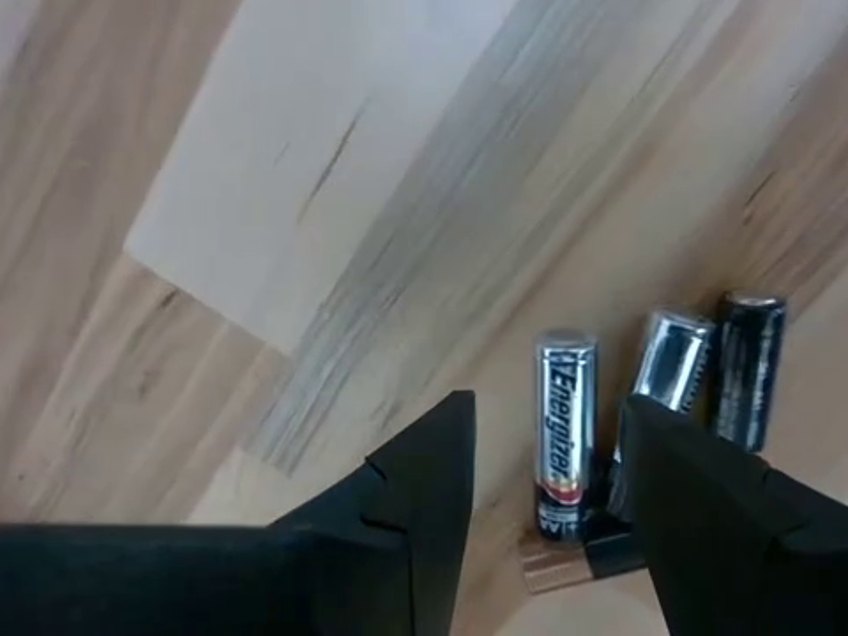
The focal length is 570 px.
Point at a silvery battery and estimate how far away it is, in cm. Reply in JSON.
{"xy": [566, 345], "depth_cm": 12.8}
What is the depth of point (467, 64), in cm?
11.3
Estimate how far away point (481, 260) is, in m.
0.127
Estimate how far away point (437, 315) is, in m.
0.132
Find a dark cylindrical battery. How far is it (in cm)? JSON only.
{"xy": [749, 311], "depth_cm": 11.9}
